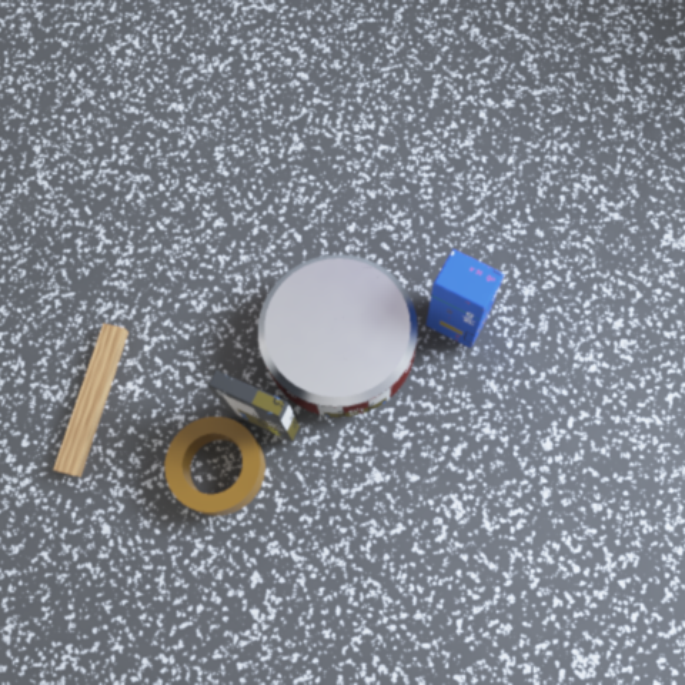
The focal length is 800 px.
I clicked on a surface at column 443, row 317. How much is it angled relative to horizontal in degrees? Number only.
90
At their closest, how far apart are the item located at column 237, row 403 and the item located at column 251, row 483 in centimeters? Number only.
0.5
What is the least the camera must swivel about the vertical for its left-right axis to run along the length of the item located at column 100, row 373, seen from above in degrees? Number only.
77
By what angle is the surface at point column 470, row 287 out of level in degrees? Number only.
0
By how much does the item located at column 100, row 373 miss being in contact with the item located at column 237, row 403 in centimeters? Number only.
7.1
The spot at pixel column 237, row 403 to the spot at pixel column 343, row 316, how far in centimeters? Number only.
7.4
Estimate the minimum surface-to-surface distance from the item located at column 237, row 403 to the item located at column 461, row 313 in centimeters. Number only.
9.2
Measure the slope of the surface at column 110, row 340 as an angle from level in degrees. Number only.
1
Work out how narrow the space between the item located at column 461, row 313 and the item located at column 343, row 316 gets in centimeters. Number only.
0.8
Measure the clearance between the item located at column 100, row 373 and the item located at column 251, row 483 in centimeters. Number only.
4.8
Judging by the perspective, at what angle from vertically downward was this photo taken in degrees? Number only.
18
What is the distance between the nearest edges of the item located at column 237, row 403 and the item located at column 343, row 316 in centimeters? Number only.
1.0
